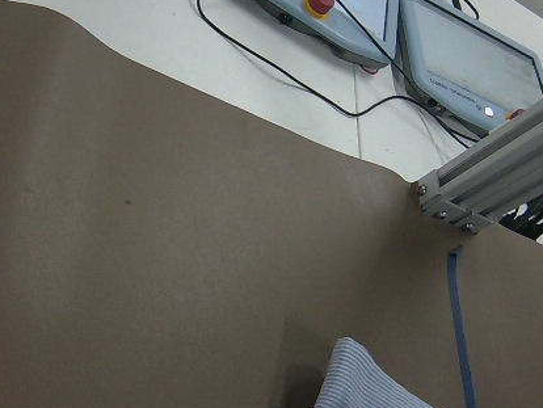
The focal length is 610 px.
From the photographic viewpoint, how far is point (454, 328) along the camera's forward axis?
0.482m

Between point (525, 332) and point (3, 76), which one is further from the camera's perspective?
point (525, 332)

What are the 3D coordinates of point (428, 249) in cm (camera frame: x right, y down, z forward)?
(12.7, 3.8, 51.0)

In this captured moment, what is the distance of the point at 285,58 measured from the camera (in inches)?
28.03

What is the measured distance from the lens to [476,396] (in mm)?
459

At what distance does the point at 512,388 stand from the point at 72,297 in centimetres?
34.9

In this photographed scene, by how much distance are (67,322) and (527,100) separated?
2.712 feet

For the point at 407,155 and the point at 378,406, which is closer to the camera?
the point at 378,406

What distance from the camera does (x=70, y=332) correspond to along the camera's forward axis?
0.309 m

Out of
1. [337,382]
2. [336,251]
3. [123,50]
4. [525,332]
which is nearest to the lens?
[337,382]

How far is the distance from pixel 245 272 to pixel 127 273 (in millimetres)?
82

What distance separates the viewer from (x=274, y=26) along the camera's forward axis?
73.0cm

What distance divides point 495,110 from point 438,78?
103 millimetres

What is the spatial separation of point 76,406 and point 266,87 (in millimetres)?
448

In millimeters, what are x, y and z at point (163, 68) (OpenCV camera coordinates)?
(-106, -132, 592)

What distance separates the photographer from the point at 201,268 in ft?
1.229

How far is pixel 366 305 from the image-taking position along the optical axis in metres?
0.441

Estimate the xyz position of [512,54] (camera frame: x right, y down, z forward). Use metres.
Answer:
(0.375, -0.234, 0.995)

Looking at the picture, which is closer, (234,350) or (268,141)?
(234,350)

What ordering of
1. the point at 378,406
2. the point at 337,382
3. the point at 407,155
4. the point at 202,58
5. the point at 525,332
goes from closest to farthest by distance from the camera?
the point at 337,382, the point at 378,406, the point at 525,332, the point at 202,58, the point at 407,155

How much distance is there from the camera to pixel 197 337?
0.350 metres

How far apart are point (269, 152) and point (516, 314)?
259mm

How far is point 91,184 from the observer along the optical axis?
1.176ft
